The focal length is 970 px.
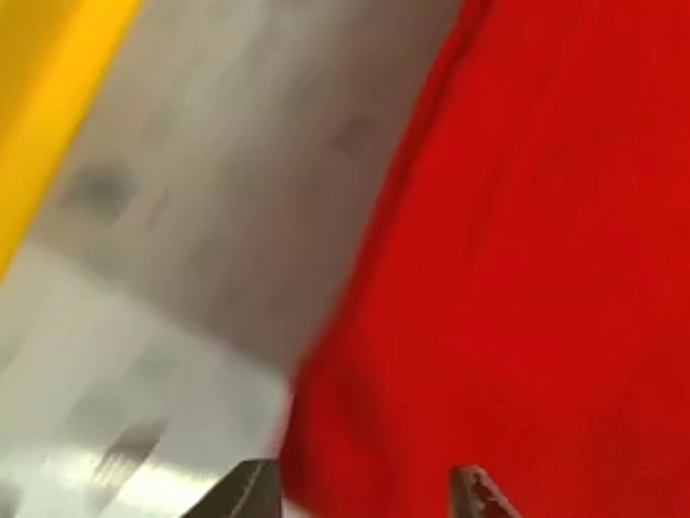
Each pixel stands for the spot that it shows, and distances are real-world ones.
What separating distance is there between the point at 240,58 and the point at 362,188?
0.07m

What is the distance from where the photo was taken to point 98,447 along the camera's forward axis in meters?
0.29

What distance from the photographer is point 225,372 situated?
324 mm

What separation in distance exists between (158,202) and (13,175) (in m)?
0.09

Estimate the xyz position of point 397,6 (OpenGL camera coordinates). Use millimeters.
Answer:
(21, 98, -384)

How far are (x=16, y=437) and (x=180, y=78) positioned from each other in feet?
0.41

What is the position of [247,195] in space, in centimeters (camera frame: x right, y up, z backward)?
(-3.2, 2.1, -33.5)

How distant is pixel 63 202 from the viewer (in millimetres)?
295

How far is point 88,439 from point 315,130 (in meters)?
0.14

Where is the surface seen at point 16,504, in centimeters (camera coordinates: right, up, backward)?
(-9.3, -7.0, -27.8)

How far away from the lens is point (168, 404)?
1.019 ft

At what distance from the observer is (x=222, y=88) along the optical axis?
33.3 centimetres

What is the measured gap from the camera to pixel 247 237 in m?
0.33

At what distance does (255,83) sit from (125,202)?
0.216ft

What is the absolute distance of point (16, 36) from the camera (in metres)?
0.26

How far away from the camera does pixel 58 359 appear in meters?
0.29

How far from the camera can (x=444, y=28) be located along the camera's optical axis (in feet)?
1.31
